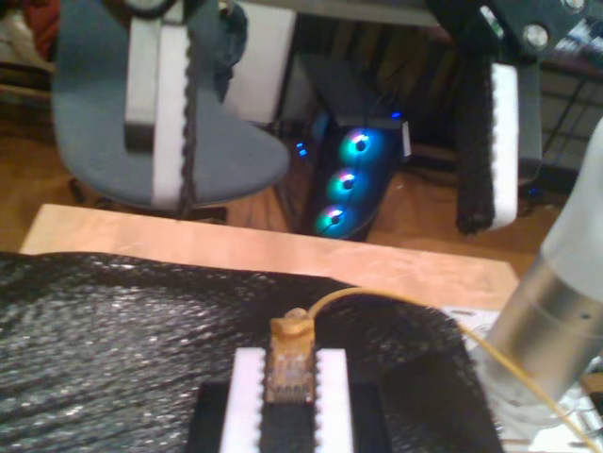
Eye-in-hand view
### Tell me the distance from the viewpoint to the point at x=382, y=30. (Unit: m) Number only.
2.25

### The grey office chair near x=113, y=94 and the point at x=413, y=188: which of them is farther from the lens?
point at x=413, y=188

### Checking: how far is the point at x=402, y=49 from my camera right now, in m? Number only.
2.22

